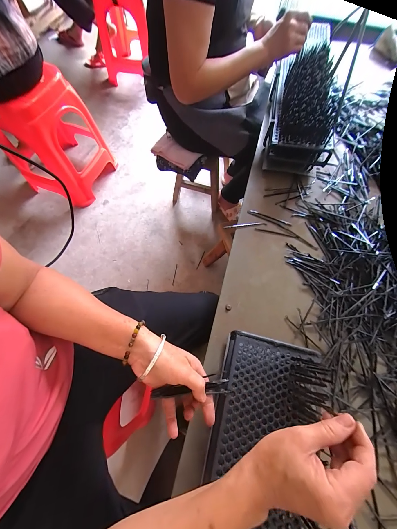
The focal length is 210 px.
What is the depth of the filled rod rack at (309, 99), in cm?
56.2
